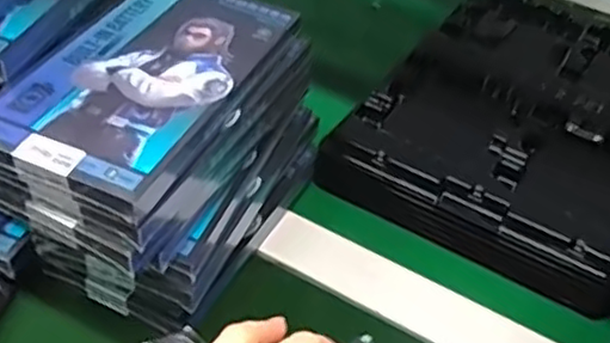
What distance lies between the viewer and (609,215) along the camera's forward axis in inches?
19.05

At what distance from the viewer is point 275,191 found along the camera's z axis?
1.566ft

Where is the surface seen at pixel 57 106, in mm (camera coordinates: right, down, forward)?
(-116, -30, 349)

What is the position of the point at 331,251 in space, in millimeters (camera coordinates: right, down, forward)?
(17, 51, 471)

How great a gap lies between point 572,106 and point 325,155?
18.9cm

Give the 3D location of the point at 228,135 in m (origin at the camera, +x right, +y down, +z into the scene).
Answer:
(-0.039, -0.018, 0.375)

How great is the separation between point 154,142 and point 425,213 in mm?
210

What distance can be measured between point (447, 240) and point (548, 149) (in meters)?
0.106

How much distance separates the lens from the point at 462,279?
0.616 m

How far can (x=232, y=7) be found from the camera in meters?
0.418

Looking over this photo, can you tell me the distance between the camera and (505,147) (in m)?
0.490

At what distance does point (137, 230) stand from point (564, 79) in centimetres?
37.5

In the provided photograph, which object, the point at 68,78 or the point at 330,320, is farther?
the point at 330,320

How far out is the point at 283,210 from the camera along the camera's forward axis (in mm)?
489

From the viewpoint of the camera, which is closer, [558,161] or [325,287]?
[325,287]

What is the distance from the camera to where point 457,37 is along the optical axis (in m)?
0.592

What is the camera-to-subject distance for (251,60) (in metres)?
0.386

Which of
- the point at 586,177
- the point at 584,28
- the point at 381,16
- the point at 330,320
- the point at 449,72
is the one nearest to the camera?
the point at 330,320

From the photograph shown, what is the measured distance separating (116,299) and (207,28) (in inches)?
6.36

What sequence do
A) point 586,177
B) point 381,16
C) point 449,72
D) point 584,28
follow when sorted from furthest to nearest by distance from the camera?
1. point 381,16
2. point 584,28
3. point 449,72
4. point 586,177

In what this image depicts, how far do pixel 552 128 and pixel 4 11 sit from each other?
0.363 meters

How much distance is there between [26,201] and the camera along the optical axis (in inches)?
13.70

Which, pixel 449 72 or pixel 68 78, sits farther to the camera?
pixel 449 72
